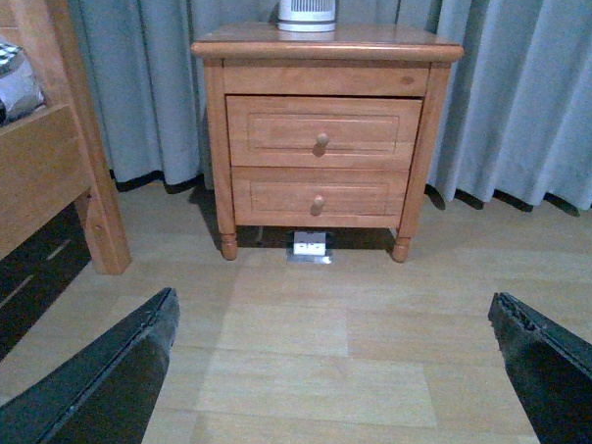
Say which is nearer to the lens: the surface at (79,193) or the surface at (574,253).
The surface at (79,193).
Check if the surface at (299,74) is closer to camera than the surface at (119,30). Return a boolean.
True
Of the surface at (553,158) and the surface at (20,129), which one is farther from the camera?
The surface at (553,158).
